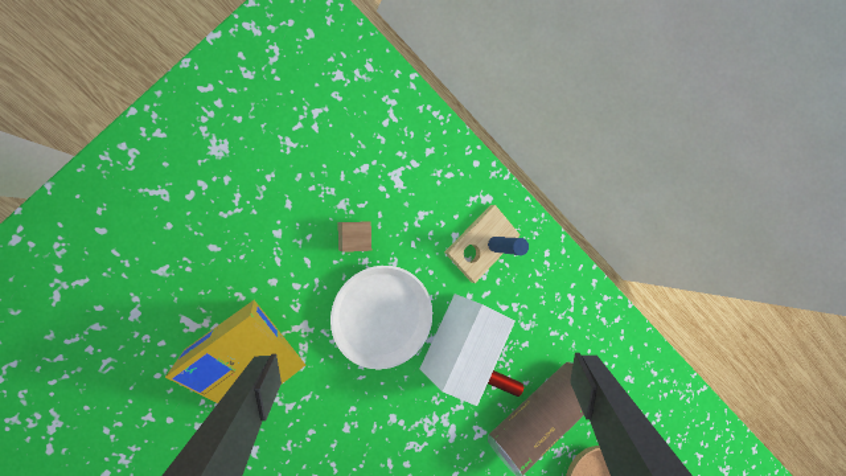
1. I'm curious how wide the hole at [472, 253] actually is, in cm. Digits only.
2.0
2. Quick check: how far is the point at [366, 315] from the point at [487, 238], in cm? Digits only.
15.5
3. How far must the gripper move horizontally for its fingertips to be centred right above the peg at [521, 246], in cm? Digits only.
19.0
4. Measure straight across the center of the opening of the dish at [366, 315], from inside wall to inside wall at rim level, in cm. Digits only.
10.1
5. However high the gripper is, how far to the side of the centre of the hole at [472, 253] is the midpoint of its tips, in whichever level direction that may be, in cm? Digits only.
16.2
